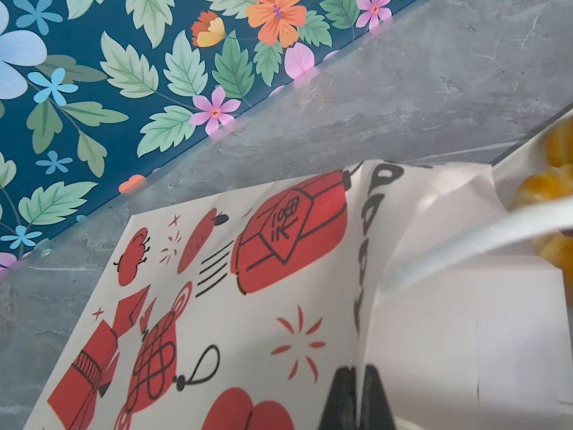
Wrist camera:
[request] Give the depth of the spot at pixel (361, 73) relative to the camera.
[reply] around 43.5 centimetres
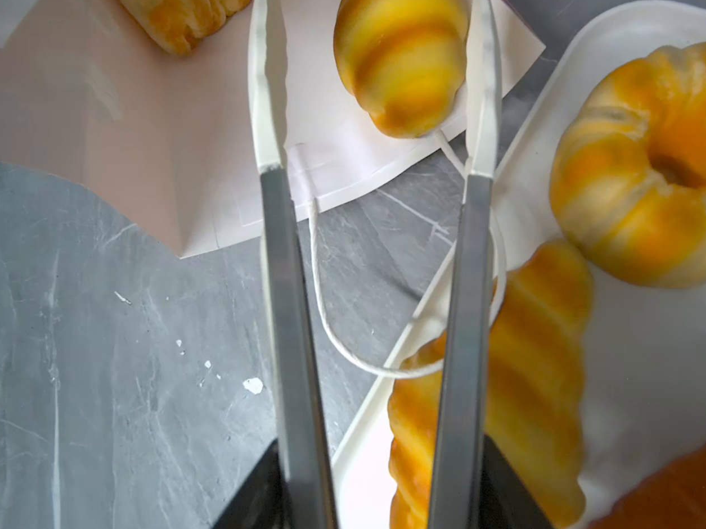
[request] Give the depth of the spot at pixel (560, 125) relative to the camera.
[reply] around 18.5 centimetres
